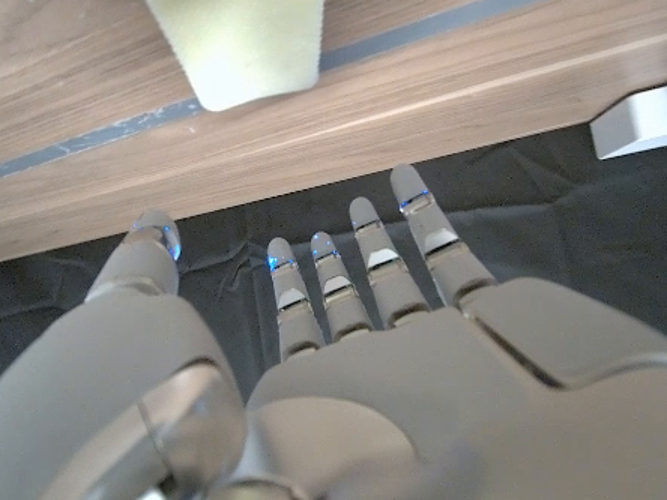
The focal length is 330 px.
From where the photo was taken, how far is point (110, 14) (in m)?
0.14

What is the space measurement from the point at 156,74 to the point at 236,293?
34.8 cm

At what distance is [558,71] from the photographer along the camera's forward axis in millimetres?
290

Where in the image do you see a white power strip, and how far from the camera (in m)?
(654, 125), 0.362 m

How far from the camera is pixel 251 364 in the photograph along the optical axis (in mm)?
487

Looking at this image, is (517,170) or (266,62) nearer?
(266,62)

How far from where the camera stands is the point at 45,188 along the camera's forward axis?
0.31 metres

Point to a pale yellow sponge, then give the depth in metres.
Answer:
[233, 33], 0.151 metres

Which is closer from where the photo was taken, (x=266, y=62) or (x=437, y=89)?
(x=266, y=62)

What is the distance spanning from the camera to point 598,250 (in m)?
0.42

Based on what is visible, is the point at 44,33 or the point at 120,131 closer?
the point at 44,33

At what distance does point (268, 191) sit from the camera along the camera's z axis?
45.7cm

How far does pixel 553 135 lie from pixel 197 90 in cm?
43.8

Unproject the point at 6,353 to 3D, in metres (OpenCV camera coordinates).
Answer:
(-0.638, 0.186, 0.597)

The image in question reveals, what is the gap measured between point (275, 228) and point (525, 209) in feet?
1.08

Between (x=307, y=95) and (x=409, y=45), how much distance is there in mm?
74

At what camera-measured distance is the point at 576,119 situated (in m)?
0.42

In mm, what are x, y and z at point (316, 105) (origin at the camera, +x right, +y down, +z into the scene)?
(-15, -103, 261)

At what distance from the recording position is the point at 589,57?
0.28m
